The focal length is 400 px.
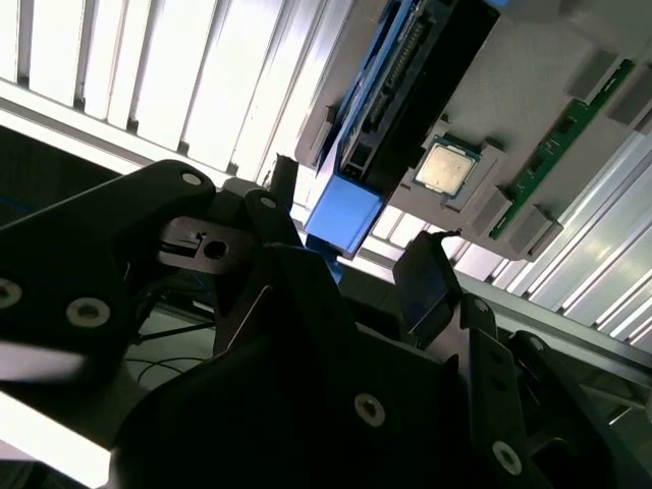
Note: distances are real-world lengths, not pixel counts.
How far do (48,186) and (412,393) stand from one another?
149.0 cm

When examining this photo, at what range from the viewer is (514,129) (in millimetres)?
277

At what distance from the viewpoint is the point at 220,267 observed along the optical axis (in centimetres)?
10.2

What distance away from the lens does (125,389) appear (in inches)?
2.49

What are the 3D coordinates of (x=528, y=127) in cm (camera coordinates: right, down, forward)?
(14.0, -7.9, 27.6)

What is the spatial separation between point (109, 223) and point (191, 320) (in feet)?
4.365

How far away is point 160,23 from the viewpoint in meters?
0.262

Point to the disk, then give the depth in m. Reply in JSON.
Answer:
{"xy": [408, 83], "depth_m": 0.131}

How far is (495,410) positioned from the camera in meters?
0.076

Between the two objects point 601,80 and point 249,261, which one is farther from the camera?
point 601,80

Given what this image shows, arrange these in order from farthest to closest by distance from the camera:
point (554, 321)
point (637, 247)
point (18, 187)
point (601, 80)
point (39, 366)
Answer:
1. point (18, 187)
2. point (554, 321)
3. point (637, 247)
4. point (601, 80)
5. point (39, 366)

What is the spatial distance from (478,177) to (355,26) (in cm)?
13.2

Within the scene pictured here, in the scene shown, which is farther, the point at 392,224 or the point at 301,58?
the point at 392,224

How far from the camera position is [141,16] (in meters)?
0.260

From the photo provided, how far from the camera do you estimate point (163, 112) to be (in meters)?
0.292

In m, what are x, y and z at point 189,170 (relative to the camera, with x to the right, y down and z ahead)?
(-0.035, -0.018, 0.104)

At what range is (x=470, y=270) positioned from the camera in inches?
13.71

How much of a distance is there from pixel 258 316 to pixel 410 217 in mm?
254
